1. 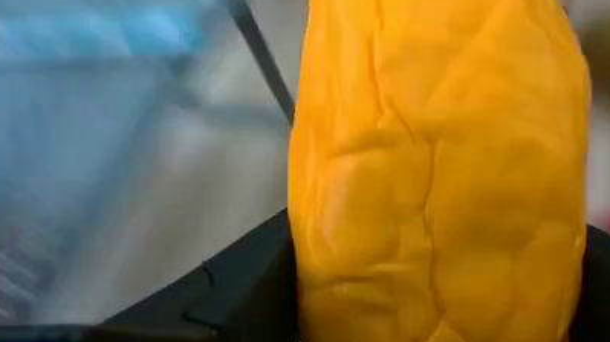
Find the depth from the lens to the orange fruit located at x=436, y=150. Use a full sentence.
The image puts the orange fruit located at x=436, y=150 at a depth of 0.071 meters.
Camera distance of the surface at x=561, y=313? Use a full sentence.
The distance between the lens and the surface at x=561, y=313 is 0.074 meters.
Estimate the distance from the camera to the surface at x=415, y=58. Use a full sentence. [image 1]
The distance between the lens and the surface at x=415, y=58 is 0.072 meters.
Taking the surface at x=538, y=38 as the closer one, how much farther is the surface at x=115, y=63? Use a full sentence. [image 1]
The extra depth of the surface at x=115, y=63 over the surface at x=538, y=38 is 0.196 meters.
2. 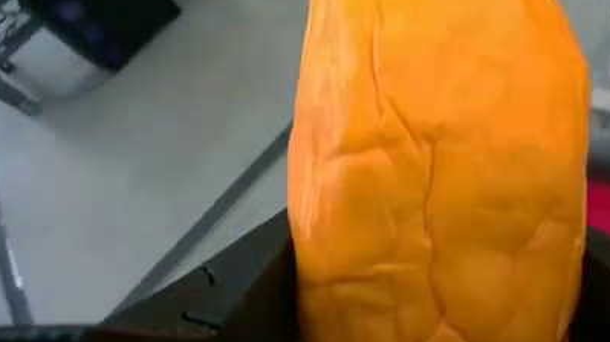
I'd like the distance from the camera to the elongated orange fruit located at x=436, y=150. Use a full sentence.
The elongated orange fruit located at x=436, y=150 sits 0.071 meters from the camera.
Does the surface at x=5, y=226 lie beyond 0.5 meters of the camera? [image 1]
No.
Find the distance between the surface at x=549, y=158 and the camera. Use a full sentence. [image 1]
The range from the camera to the surface at x=549, y=158 is 0.070 meters.
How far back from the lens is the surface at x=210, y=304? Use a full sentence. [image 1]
The camera's distance to the surface at x=210, y=304 comes out to 0.067 meters.
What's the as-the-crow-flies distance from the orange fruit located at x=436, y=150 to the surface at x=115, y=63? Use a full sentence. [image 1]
Between the orange fruit located at x=436, y=150 and the surface at x=115, y=63, the distance is 0.234 meters.
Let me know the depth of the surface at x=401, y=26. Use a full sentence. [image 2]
Measured from the camera, the surface at x=401, y=26 is 0.073 meters away.
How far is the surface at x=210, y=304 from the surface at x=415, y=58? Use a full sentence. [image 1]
The vector from the surface at x=210, y=304 to the surface at x=415, y=58 has a length of 0.045 meters.
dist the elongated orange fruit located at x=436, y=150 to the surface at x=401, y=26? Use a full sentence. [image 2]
The distance from the elongated orange fruit located at x=436, y=150 to the surface at x=401, y=26 is 0.020 meters.
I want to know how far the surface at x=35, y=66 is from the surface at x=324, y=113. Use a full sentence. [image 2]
distance from the surface at x=35, y=66 to the surface at x=324, y=113 is roughly 3.318 meters
